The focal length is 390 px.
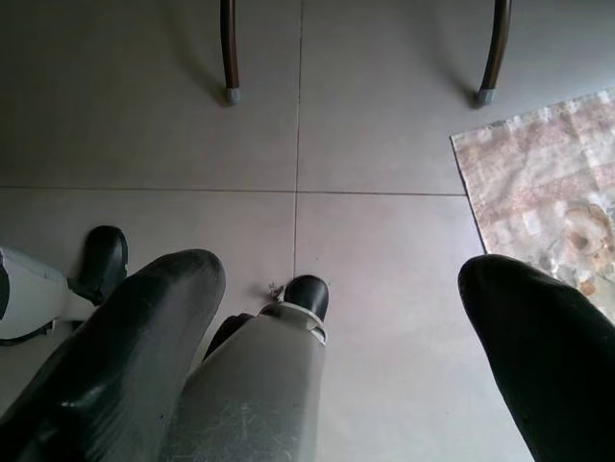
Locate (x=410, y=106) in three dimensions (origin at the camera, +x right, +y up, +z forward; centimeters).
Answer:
(17.6, 20.5, 65.3)

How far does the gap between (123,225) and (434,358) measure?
21.87 inches

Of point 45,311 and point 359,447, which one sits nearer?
point 45,311

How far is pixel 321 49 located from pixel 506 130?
344 mm

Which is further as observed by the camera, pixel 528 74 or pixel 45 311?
pixel 528 74

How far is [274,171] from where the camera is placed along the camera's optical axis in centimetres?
64.9

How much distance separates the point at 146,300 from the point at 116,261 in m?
0.619

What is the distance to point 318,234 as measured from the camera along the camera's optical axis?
64.0cm

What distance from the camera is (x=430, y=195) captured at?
0.641 m

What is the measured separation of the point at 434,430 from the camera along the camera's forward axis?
1.985 feet

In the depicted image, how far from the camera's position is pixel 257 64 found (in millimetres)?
663

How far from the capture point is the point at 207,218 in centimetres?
64.4

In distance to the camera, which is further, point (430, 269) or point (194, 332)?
point (430, 269)

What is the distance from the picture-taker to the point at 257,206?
64.5 cm

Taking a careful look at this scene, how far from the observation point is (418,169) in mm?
645

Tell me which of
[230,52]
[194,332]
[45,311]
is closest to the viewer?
[194,332]

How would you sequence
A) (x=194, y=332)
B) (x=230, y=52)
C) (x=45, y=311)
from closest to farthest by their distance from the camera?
(x=194, y=332), (x=45, y=311), (x=230, y=52)

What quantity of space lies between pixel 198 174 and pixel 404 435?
21.15 inches

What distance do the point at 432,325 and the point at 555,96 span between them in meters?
0.439

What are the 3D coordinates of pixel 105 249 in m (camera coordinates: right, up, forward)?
(-0.323, -0.036, 0.616)

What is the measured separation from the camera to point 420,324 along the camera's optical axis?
62.0 cm

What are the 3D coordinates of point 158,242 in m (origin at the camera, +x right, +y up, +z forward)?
(-0.249, -0.025, 0.644)

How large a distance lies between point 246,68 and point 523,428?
0.680m
